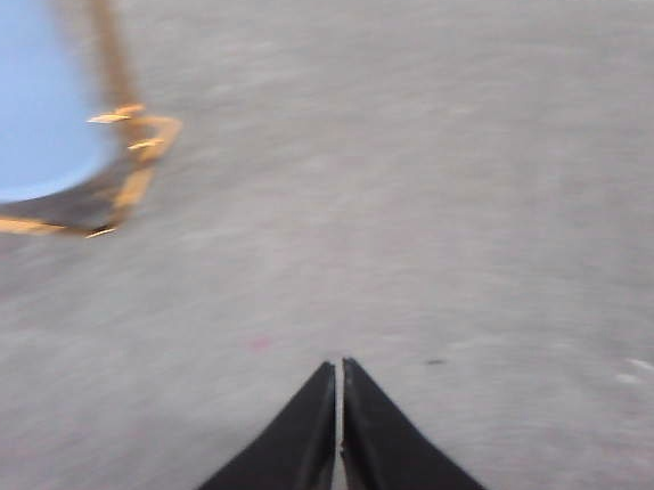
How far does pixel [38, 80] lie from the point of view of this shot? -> About 26 centimeters.
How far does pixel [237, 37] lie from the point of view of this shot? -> About 52 centimeters.
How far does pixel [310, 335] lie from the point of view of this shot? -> About 27 centimeters.
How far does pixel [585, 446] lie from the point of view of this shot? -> About 23 centimeters.
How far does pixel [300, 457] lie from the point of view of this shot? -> About 8 centimeters.
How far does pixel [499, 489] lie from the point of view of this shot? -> About 21 centimeters.
